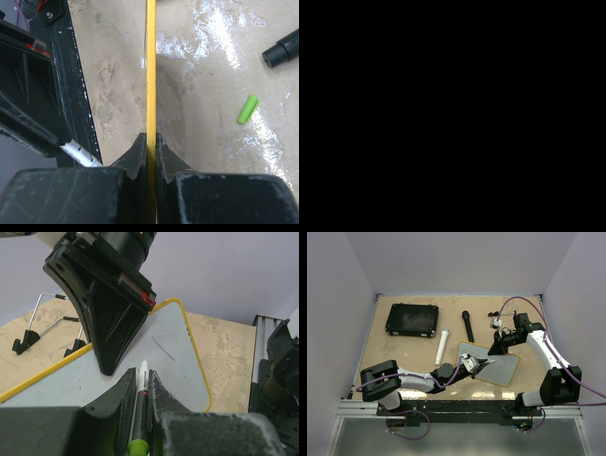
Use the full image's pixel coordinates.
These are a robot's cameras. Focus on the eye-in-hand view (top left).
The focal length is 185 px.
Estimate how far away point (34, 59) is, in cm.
14.9
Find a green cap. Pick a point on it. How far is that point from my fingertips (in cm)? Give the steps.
Where the fingertips would meet: at (151, 136), depth ≈ 14.9 cm
Green cap: at (246, 108), depth ≈ 25.5 cm
Ahead = object depth − fingertip depth = 25.5 − 14.9 = 10.6 cm
Right of the fingertips ≈ 13.2 cm
Down from the fingertips ≈ -2.6 cm
Total distance = √(ahead² + right² + down²) = √(10.6² + 13.2² + (-2.6)²) = 17.1 cm
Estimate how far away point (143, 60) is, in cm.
33.5
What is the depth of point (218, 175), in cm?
3.3
